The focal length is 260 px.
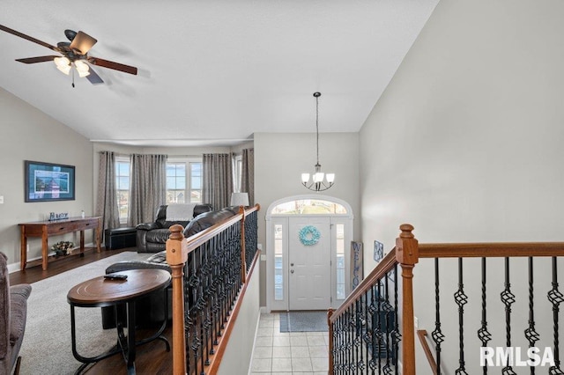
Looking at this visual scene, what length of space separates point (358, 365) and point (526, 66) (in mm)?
2536

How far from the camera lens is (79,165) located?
249 inches

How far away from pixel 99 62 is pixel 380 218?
15.1 feet

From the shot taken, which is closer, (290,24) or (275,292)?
(290,24)

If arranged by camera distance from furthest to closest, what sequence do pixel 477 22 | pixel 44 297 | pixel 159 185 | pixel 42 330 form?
pixel 159 185 > pixel 44 297 > pixel 42 330 > pixel 477 22

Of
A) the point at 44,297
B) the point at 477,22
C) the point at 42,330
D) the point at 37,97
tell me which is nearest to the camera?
the point at 477,22

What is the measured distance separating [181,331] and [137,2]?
3342 millimetres

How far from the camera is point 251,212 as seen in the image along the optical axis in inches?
186

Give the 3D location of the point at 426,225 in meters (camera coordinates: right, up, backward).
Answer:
(1.75, -0.46, -3.11)

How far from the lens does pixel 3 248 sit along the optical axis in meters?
4.65

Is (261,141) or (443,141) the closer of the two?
(443,141)

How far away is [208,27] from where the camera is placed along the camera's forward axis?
10.3 ft

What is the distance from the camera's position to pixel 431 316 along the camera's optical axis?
2.98 meters

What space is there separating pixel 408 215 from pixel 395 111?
1560mm

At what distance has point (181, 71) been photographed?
155 inches

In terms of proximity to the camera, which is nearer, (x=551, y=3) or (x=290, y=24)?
(x=551, y=3)

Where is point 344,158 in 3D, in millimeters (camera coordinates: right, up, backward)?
(1378, 635, -5703)

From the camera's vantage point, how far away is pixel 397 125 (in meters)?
3.82

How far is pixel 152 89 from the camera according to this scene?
14.4ft

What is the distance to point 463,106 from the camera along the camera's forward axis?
242cm

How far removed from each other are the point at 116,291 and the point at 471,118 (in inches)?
130

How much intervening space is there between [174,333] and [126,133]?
5.87 meters

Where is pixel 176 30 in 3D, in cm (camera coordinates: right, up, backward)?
(-130, 195, -318)
